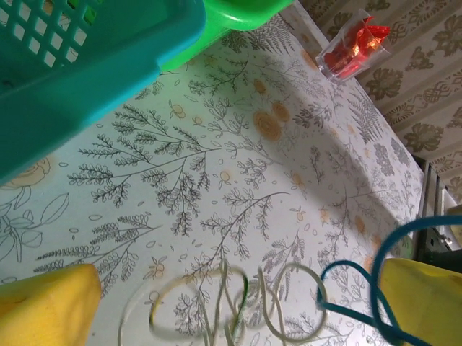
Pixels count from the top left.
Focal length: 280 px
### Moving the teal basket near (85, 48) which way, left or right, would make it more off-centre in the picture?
Left.

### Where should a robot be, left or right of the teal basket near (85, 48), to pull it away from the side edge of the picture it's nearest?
Right.

